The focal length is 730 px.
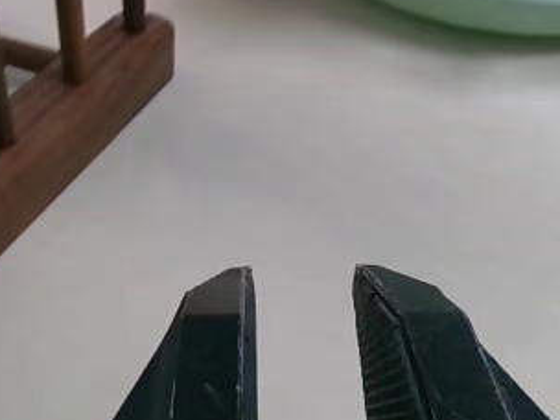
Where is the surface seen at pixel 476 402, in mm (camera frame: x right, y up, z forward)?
(18, -18, 69)

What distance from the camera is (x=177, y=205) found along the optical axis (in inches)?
8.19

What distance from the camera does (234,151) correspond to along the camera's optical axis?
0.230m

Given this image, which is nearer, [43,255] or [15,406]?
[15,406]

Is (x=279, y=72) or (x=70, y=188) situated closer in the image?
(x=70, y=188)

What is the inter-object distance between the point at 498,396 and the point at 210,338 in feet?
0.095

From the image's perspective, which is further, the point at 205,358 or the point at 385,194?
the point at 385,194

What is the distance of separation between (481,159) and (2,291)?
15.4 cm

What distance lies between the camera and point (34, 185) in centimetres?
19.2

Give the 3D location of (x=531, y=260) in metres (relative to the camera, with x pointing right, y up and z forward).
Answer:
(0.070, -0.014, 0.208)

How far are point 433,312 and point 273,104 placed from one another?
0.594 ft

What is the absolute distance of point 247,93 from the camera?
0.257 m

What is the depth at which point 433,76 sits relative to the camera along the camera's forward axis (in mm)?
280

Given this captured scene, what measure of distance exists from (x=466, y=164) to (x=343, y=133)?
41mm

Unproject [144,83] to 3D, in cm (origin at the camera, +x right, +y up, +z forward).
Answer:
(-4.4, 4.1, 23.7)

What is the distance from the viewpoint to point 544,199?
23.0 cm

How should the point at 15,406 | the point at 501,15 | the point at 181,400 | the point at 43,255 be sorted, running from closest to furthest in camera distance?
the point at 181,400
the point at 15,406
the point at 43,255
the point at 501,15

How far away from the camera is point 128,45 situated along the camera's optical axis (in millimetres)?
235

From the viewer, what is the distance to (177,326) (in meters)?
0.080

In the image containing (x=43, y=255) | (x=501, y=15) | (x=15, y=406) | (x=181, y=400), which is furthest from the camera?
(x=501, y=15)

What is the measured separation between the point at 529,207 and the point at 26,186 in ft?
0.485

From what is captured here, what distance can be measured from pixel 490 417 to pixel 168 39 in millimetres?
203

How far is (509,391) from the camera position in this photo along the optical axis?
7.1cm
